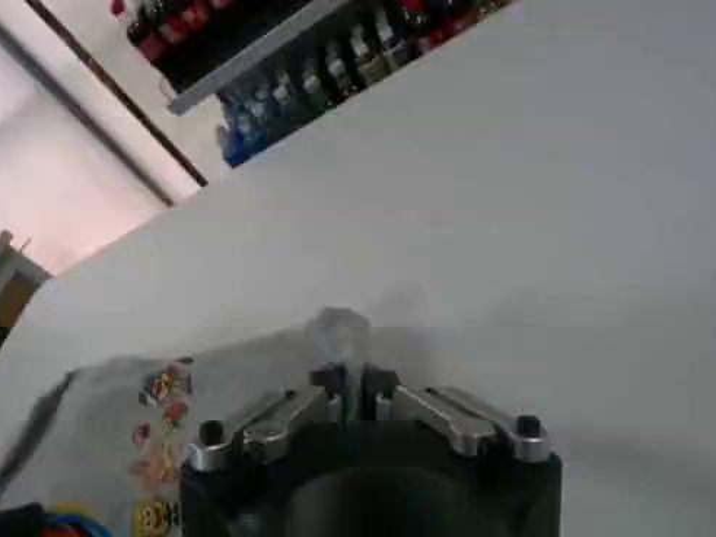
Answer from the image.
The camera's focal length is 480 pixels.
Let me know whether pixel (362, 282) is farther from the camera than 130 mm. yes
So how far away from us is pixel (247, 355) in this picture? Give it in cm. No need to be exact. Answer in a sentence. In this image, the depth of pixel (247, 355) is roughly 30 cm.
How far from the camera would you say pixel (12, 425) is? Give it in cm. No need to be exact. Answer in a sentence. From the viewpoint of this photo, pixel (12, 425) is 42 cm away.
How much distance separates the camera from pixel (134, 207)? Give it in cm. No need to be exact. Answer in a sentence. The range from the camera to pixel (134, 207) is 221 cm.
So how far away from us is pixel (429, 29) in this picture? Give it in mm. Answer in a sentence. From the lens, pixel (429, 29) is about 1106 mm away.
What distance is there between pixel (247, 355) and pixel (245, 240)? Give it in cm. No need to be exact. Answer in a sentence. The direct distance between pixel (247, 355) and pixel (245, 240) works out to 13 cm.
